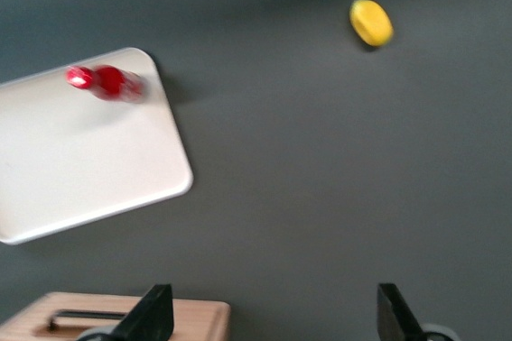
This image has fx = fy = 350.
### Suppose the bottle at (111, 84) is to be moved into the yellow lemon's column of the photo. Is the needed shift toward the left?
no

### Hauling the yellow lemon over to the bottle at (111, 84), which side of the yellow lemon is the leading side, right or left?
left

